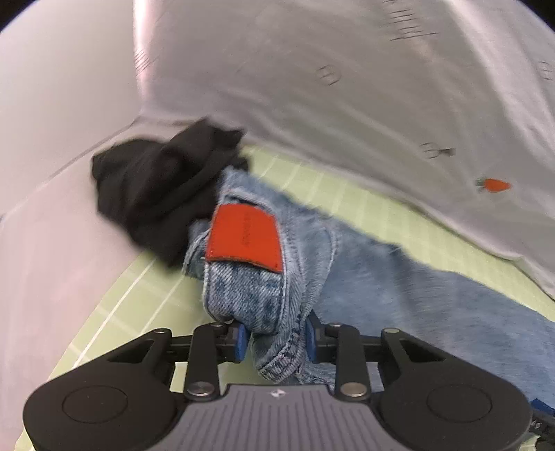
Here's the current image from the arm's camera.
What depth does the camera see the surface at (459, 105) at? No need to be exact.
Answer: Looks like 25 centimeters.
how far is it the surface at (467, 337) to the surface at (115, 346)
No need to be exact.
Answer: Approximately 37 centimeters.
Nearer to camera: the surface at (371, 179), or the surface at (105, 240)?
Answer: Going with the surface at (105, 240).
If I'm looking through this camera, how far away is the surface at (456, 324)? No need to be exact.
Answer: I'd say 24 centimeters.
